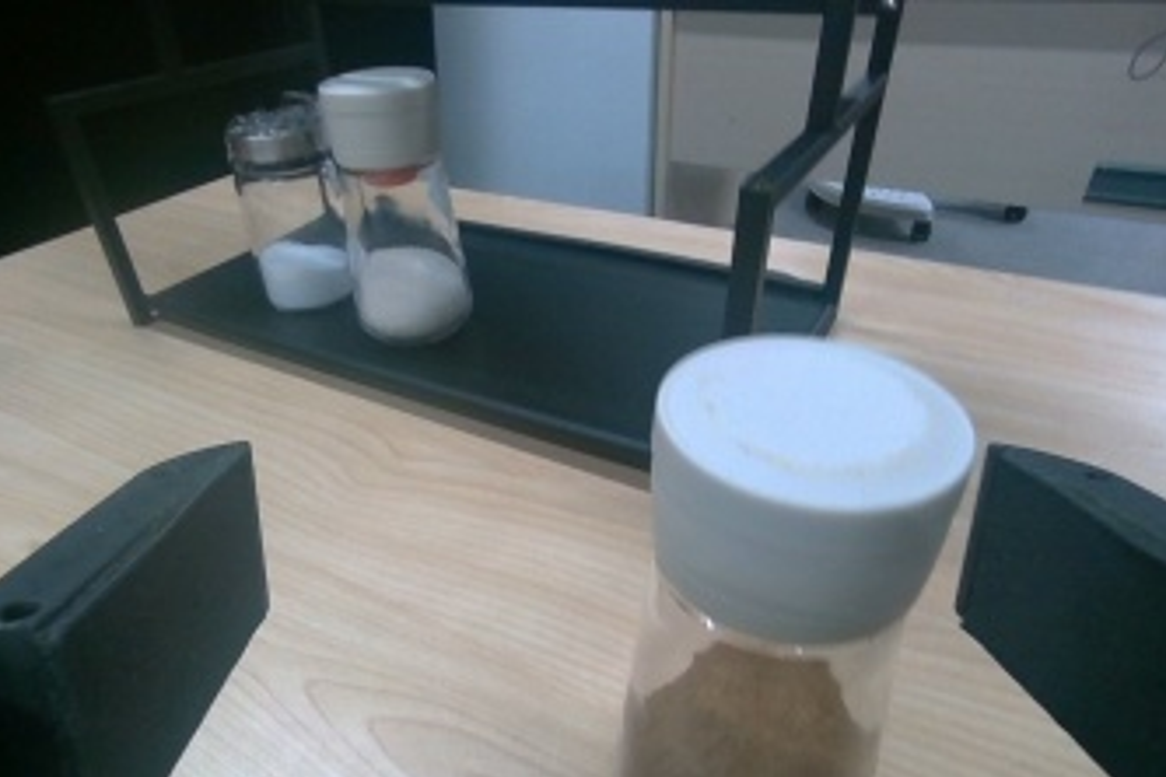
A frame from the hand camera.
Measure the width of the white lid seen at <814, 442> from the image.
Around 0.049 meters
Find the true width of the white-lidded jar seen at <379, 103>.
Around 0.057 meters
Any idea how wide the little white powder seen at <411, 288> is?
Around 0.061 meters
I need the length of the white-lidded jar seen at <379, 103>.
Around 0.141 meters
